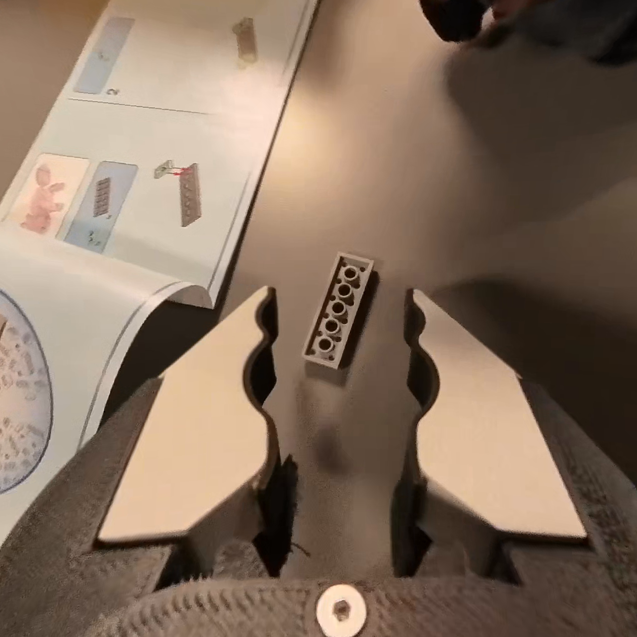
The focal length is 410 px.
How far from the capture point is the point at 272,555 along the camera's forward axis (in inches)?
5.61

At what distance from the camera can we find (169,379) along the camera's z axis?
0.095m

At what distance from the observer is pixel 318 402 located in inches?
6.22

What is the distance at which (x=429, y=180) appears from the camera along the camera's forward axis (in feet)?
0.598

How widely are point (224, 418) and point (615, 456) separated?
0.136m

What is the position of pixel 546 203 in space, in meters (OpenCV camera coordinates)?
(0.098, -0.049, 0.169)

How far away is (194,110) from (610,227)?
0.668 ft

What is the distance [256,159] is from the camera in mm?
201

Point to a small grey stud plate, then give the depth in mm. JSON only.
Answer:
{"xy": [338, 311], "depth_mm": 168}

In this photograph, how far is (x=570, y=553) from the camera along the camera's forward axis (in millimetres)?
57

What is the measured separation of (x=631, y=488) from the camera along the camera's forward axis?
6.5cm

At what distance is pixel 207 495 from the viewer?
68 millimetres

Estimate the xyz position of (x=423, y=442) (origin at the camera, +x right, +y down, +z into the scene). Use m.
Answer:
(0.020, 0.024, 0.076)

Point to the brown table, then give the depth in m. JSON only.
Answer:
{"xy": [518, 218], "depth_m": 0.169}

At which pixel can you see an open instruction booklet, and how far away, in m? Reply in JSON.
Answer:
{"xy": [177, 114], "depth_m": 0.219}

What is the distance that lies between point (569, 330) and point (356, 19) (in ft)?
0.635
